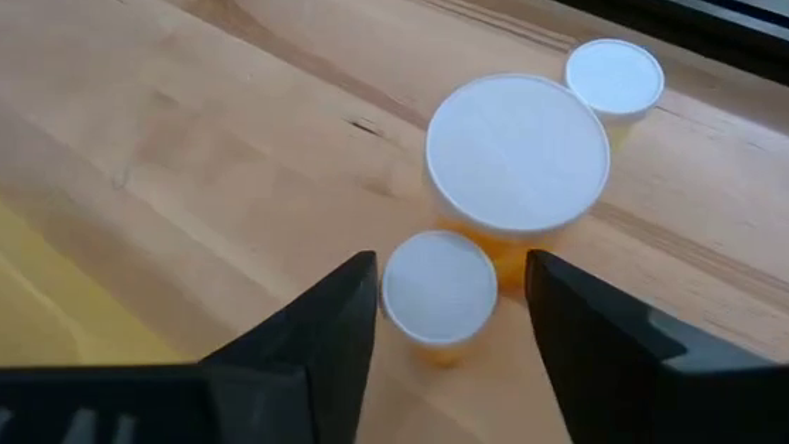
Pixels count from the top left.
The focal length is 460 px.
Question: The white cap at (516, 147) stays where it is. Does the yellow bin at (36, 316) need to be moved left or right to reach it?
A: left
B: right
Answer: B

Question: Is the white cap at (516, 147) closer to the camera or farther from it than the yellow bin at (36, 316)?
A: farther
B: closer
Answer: B

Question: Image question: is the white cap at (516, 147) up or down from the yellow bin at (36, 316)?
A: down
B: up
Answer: B

